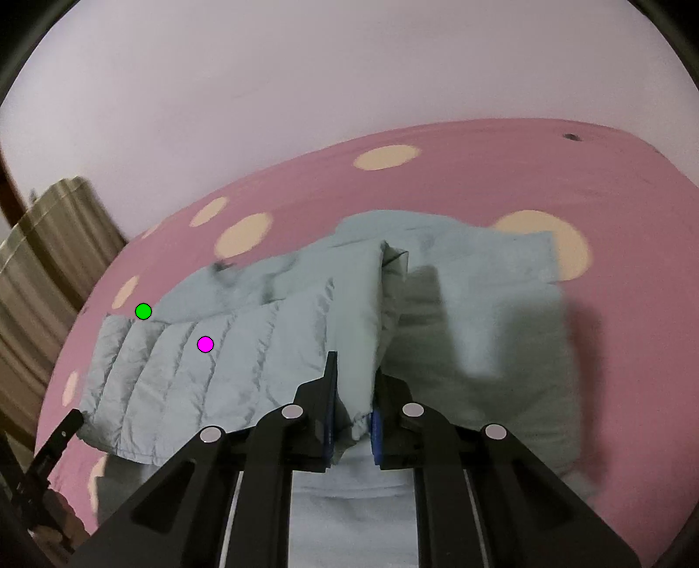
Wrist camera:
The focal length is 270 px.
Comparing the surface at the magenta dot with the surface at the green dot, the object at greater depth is the surface at the green dot.
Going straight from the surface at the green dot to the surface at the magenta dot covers 25.6 cm.
